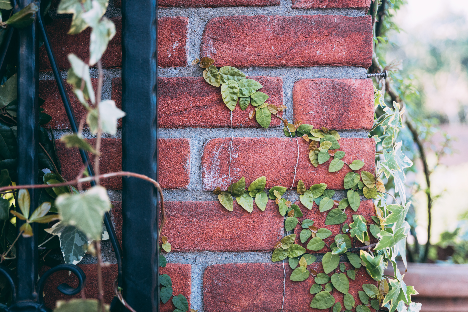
Query: Depth reading at the green ivy leaf located at (390, 238)?
Result: roughly 0.358 m
Query: Can you estimate how far the green ivy leaf located at (390, 238) is from the red brick located at (288, 40)?
Result: roughly 0.265 m
